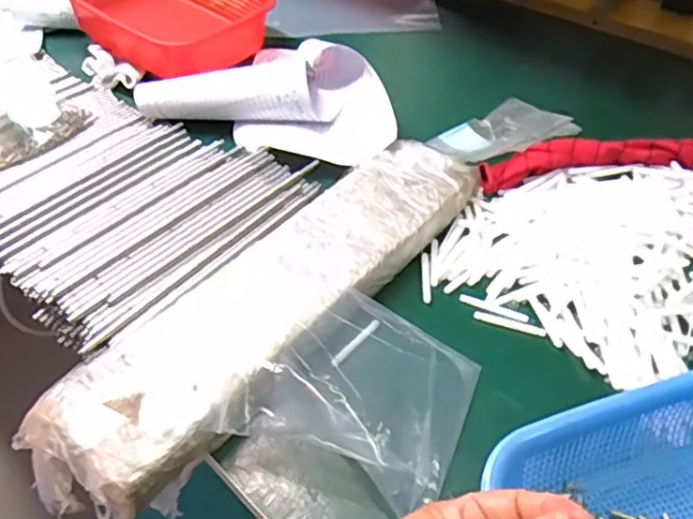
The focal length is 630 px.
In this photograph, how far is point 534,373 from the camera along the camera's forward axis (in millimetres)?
514

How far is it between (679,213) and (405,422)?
13.82 inches

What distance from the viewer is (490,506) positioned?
12.62 inches

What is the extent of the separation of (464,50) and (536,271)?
1.603 ft

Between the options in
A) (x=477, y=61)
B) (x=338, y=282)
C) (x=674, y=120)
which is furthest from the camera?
(x=477, y=61)

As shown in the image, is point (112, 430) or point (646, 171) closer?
point (112, 430)

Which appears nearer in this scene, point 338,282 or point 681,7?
point 338,282

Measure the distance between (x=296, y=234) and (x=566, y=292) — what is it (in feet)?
0.79

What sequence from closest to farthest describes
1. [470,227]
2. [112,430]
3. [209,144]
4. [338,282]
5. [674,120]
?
[112,430], [338,282], [470,227], [209,144], [674,120]

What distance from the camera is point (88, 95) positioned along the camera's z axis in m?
0.83

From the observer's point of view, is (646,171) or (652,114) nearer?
(646,171)

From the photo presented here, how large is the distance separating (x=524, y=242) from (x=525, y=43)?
455mm

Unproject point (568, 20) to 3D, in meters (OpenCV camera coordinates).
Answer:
(0.319, -0.344, 0.919)

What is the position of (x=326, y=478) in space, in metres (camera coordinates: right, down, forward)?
(-0.014, 0.156, 0.447)

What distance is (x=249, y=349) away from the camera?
48.0 cm

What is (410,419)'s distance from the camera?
46.7 cm

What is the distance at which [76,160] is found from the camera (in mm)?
720

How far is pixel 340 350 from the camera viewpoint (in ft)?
1.67

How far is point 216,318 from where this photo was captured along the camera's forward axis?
501 mm

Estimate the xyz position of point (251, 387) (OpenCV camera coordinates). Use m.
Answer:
(-0.070, 0.095, 0.462)

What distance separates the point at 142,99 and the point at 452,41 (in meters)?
0.47

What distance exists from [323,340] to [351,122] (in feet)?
1.05

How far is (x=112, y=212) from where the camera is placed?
25.13 inches
